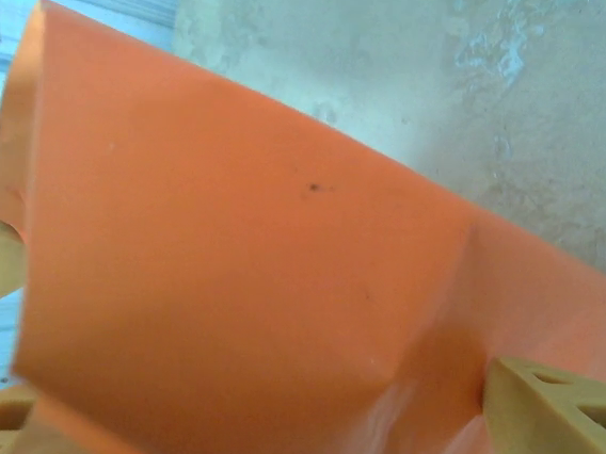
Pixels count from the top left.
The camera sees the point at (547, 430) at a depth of sixty-eight millimetres.
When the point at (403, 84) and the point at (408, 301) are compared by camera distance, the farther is the point at (403, 84).
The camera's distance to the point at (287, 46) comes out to three hundred seventy-one millimetres.
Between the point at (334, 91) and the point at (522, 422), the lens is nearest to the point at (522, 422).
